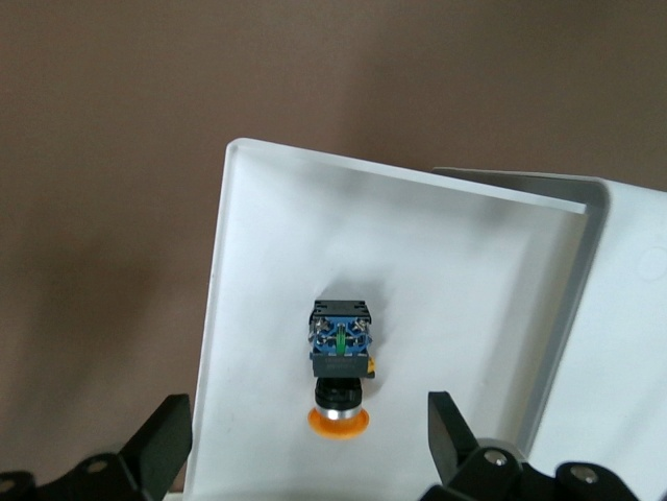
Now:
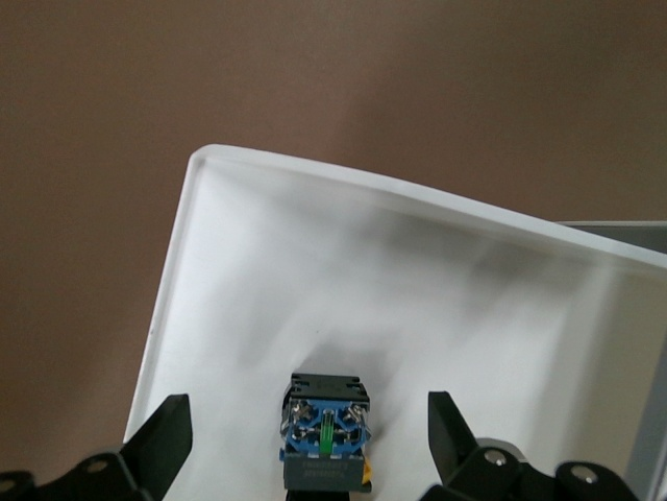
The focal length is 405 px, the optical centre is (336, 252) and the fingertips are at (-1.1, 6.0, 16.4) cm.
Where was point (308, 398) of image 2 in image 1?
[326, 316]
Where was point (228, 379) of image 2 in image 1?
[269, 306]
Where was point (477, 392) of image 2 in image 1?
[456, 308]
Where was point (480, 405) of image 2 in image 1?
[458, 317]
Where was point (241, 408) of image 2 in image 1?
[280, 326]
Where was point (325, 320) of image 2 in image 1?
[338, 261]
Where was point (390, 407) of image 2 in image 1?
[389, 322]
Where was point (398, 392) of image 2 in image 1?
[395, 311]
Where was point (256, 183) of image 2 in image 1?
[281, 162]
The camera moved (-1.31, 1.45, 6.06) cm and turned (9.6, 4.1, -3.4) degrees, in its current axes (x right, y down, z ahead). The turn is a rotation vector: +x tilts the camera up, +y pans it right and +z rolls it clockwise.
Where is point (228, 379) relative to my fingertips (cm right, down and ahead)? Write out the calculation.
In image 1: (269, 306)
Lens distortion: small
Corrected for the turn = (269, 306) rotated by (-9.6, -4.1, 3.4) degrees = (230, 373)
Disparity in y = 373 − 379 = -6 px, too small to triangulate
Depth ≈ 18.2 cm
Right of the camera = (x − centre x) × depth ÷ focal length = (228 − 336) × 18.2 ÷ 405 = -4.9 cm
Down from the camera = (y − centre y) × depth ÷ focal length = (379 − 252) × 18.2 ÷ 405 = 5.7 cm
From the fingertips = (right, down, depth) − fingertips = (-4.9, 5.7, 18.2) − (-1.1, 6.0, 16.4) = (-3.8, -0.3, 1.8) cm
Would closing now pinch that exact spot? no
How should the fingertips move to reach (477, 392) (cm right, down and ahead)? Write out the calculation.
In image 1: (456, 308)
Lens distortion: small
Corrected for the turn = (456, 308) rotated by (-9.6, -4.1, 3.4) degrees = (423, 384)
Disparity in x = 423 − 477 = -54 px
Pixels from centre = 423 − 336 = 87 px
Depth = (focal length × move right − pixels from centre × move ahead) ÷ disparity = (405 × (-1.31) − 87 × 6.06) ÷ (-54) = (-530.55 − 527.22) ÷ (-54) = -1057.77 ÷ (-54) = 19.6 cm
Right of the camera = (x − centre x) × depth ÷ focal length = (477 − 336) × 19.6 ÷ 405 = 6.8 cm
Down from the camera = (y − centre y) × depth ÷ focal length = (392 − 252) × 19.6 ÷ 405 = 6.8 cm
From the fingertips = (right, down, depth) − fingertips = (6.8, 6.8, 19.6) − (-1.1, 6.0, 16.4) = (7.9, 0.8, 3.2) cm
Would closing now pinch that exact spot? no
